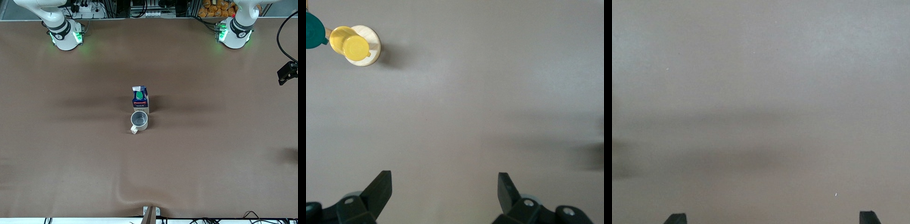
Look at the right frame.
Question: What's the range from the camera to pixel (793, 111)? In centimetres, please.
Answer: 59.8 cm

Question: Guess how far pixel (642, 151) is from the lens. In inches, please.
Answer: 25.9 in

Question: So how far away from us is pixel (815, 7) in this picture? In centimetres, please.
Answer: 56.0 cm

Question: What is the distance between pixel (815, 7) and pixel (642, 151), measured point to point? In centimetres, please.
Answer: 47.1 cm

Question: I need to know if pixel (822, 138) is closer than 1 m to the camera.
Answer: yes

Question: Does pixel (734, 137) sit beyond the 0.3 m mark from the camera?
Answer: yes

